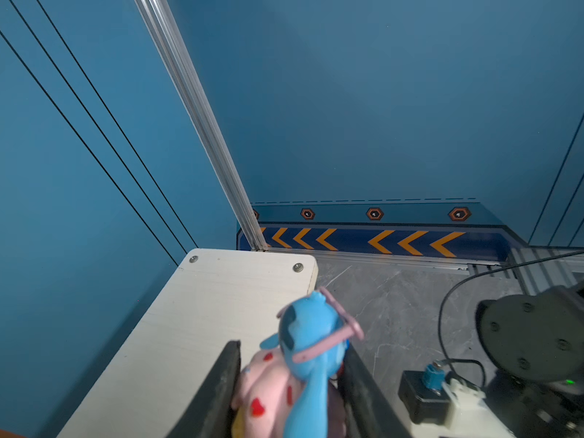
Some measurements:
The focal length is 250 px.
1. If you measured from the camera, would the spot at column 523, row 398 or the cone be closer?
I can't see the cone here.
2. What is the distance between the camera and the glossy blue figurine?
around 7.5 cm
